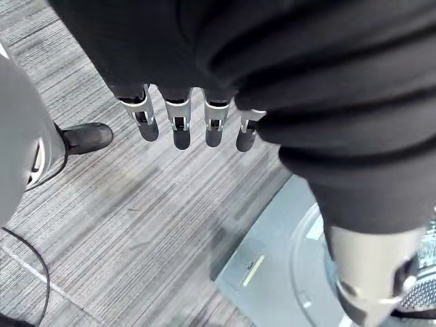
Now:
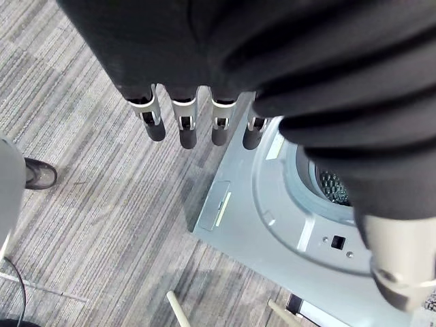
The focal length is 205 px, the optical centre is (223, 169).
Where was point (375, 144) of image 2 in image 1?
on the gripper
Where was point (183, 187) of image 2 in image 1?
[216, 234]
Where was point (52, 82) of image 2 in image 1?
hidden
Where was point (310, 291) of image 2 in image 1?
out of view
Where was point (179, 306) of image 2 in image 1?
out of view
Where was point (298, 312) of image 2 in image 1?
out of view
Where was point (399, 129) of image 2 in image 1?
on the gripper
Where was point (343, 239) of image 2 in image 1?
out of view
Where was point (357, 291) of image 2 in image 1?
out of view
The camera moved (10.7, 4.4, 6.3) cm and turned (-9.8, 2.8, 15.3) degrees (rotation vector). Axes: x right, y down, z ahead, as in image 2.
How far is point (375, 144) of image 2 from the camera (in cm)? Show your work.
In image 1: it moves with the camera, so can't triangulate
Estimated depth ≈ 5.9 cm
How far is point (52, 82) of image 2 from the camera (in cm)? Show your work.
In image 1: hidden, so can't triangulate
Estimated depth ≈ 49.7 cm
